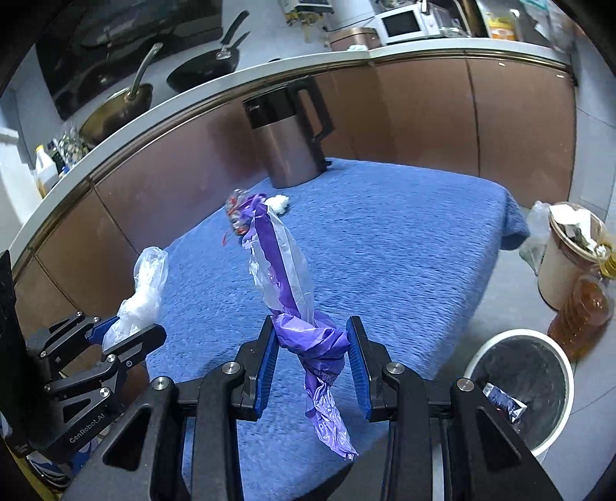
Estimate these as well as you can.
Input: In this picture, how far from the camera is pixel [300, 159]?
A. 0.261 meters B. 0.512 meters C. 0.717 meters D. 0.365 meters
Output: B.
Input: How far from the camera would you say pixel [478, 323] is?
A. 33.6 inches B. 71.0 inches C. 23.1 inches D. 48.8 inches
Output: C.
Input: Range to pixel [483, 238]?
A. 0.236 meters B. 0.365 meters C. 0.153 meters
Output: A.
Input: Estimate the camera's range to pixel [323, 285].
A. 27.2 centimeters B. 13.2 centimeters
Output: A.
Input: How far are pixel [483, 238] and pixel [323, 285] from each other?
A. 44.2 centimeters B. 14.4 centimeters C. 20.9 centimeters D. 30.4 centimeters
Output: C.
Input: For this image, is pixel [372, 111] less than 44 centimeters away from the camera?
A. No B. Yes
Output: A.
